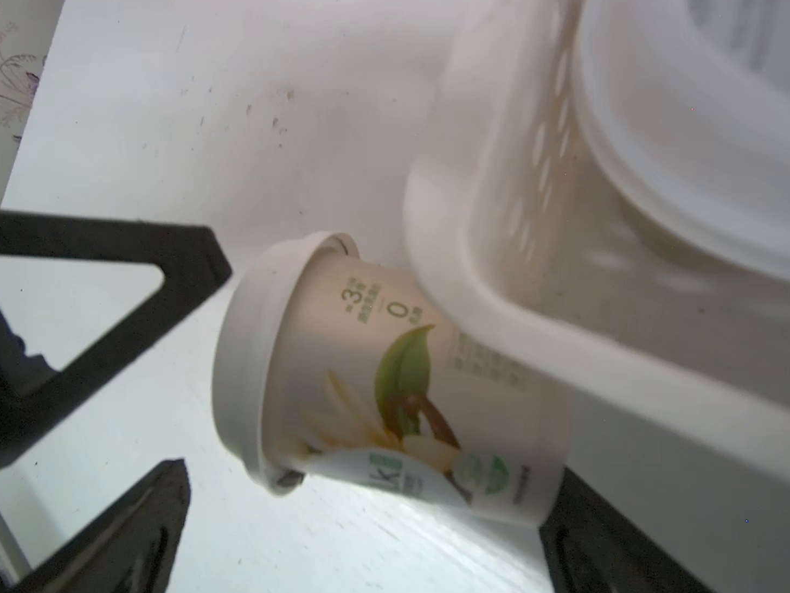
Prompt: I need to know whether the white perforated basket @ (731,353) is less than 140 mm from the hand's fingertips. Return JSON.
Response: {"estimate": true}

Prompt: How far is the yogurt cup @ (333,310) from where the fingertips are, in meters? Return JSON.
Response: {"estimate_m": 0.045}

